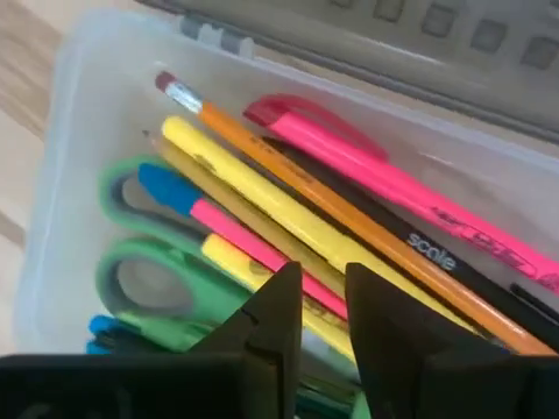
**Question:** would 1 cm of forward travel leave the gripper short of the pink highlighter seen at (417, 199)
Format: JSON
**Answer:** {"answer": true}

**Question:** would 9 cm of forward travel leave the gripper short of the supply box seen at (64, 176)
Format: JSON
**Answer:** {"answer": false}

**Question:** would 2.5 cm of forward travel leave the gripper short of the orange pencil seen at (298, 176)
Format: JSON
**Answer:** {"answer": true}

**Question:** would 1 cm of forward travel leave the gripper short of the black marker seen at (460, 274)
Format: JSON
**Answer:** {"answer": true}

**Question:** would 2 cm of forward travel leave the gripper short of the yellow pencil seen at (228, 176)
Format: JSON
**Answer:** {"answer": true}

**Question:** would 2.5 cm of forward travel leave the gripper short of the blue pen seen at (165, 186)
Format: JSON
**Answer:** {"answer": true}

